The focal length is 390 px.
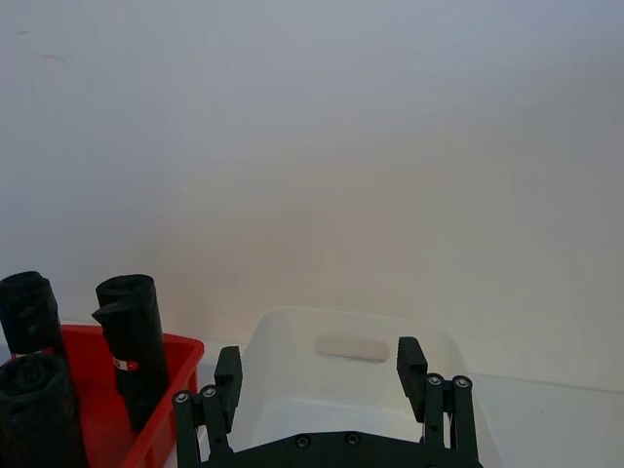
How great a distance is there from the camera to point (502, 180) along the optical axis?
1.308 ft

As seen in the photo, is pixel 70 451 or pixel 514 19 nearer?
pixel 70 451

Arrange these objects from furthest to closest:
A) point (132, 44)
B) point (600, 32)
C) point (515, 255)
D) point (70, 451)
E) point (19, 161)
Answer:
point (19, 161)
point (515, 255)
point (132, 44)
point (600, 32)
point (70, 451)

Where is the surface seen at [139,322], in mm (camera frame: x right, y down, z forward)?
(-148, 76, 331)

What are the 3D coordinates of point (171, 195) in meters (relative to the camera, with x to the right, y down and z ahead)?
(-0.166, -0.047, 0.457)

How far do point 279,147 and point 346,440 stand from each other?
35.0cm

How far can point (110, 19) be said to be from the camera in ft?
1.290

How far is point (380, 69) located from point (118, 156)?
0.311 m

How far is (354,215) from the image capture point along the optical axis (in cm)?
43.6

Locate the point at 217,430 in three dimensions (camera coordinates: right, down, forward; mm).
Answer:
(-31, 65, 127)

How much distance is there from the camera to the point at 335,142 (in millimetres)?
408

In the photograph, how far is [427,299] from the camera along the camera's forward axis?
1.519ft

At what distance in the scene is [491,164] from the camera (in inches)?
15.50

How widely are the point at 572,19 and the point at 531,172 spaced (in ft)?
0.452

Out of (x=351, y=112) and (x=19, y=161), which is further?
(x=19, y=161)

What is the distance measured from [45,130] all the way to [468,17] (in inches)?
18.62

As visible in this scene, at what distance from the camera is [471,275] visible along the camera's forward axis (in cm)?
44.3

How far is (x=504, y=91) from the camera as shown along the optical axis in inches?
14.44

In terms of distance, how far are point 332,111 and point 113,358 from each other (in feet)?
1.044

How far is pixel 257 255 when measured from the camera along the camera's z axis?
472 mm

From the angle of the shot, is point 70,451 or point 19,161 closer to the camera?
point 70,451

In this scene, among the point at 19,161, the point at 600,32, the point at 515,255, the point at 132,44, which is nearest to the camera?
the point at 600,32

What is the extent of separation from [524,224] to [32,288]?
48.4cm
